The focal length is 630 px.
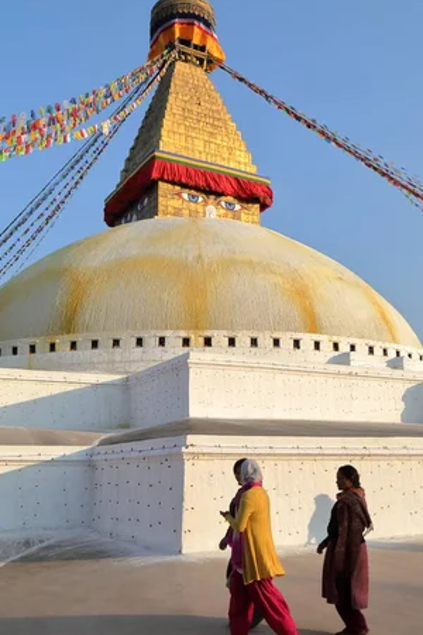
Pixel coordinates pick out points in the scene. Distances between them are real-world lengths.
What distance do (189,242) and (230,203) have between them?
669cm

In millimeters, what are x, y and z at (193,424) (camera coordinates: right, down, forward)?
(-252, 1517, 8896)

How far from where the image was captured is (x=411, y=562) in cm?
587

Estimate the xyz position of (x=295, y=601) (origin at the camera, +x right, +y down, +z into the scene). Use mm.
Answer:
(592, 2007, 4398)

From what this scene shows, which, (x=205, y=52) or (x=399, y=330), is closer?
(x=399, y=330)

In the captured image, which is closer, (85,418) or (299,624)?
(299,624)

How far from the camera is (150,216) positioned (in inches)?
829

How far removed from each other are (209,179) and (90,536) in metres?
15.5

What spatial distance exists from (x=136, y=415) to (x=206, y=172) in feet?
38.7

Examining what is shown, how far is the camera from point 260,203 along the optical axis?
22637 mm

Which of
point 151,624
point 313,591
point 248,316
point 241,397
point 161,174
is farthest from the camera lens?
point 161,174

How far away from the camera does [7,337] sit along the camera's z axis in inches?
563

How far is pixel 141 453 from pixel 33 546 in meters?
1.66

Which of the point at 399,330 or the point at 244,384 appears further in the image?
the point at 399,330

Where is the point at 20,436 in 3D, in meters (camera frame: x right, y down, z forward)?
(-2.87, 1.79, 9.28)

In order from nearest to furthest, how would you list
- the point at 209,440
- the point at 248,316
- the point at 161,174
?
the point at 209,440 < the point at 248,316 < the point at 161,174

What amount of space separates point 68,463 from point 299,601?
501 centimetres

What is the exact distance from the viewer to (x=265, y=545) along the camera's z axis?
343 cm

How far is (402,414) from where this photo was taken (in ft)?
40.7

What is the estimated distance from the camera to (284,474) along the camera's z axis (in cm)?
721

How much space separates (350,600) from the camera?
353cm

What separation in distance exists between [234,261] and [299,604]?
36.1ft

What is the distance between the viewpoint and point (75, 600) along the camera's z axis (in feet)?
14.9
